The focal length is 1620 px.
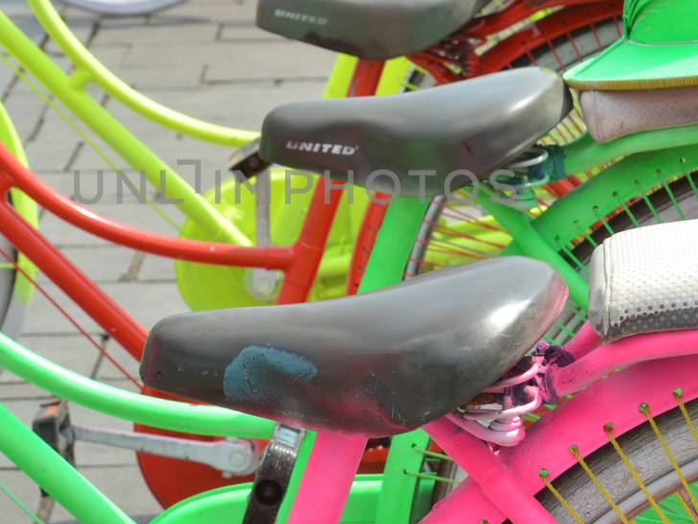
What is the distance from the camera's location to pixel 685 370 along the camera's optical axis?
147 cm

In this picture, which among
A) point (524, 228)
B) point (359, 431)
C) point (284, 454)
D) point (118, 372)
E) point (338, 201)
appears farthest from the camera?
point (118, 372)

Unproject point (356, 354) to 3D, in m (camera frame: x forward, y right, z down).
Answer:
(1.41, 0.01, 0.08)

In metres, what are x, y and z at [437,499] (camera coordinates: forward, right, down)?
(2.03, 0.11, 0.29)

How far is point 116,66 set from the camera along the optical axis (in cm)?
543

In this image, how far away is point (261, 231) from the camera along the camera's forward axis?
9.28ft

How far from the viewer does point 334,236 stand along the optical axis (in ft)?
9.14

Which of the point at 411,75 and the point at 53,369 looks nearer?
the point at 53,369

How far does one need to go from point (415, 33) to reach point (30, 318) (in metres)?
1.64

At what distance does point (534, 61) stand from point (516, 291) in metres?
1.17

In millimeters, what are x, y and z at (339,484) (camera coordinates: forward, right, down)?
(1490, -9, 203)

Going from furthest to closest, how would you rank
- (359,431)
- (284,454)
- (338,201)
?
1. (338,201)
2. (284,454)
3. (359,431)

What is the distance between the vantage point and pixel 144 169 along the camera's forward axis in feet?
9.91

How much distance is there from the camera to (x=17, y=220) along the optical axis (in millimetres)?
2495

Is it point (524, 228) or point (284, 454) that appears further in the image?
point (524, 228)

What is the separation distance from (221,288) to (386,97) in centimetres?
97

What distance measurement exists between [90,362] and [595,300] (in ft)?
7.38

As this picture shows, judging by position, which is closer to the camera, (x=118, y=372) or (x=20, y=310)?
(x=20, y=310)

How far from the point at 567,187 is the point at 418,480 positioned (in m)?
0.66

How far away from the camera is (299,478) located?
168 centimetres

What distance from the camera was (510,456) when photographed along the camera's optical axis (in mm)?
1483

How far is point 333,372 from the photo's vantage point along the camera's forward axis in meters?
1.41

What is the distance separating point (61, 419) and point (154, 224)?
2055mm
